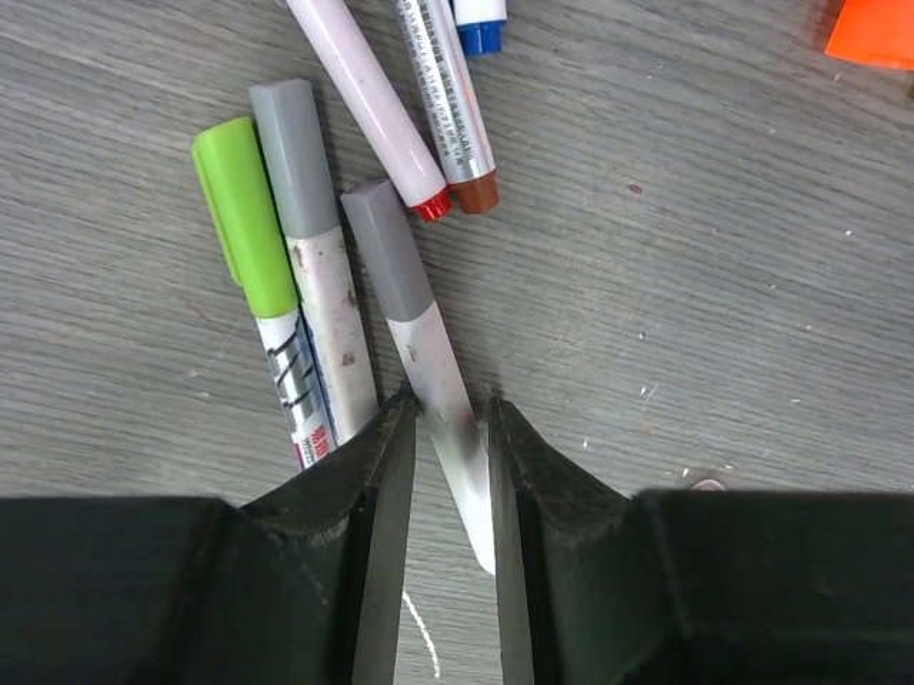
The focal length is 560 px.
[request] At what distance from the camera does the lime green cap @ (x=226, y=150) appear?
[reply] 11.0 cm
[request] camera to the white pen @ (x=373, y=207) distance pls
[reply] 11.7 cm
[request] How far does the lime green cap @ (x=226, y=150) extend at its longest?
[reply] 4.1 cm
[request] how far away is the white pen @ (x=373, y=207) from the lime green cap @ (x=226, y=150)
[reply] 3.1 cm
